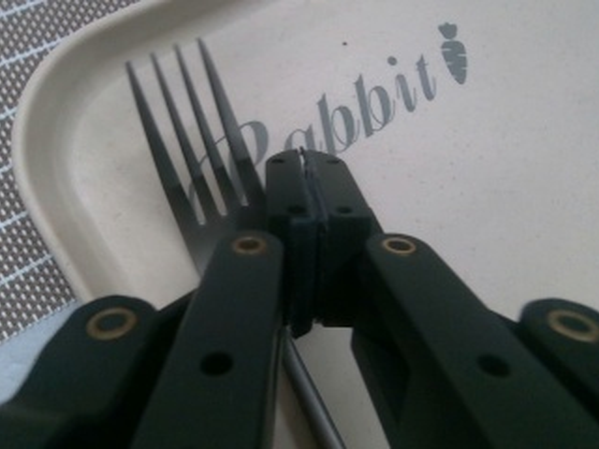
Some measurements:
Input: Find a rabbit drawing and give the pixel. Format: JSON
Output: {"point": null}
Input: How far does the smooth cream tray at (532, 188) lie from the point of view of this shot (cm)? Format: JSON
Output: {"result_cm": 13.0}
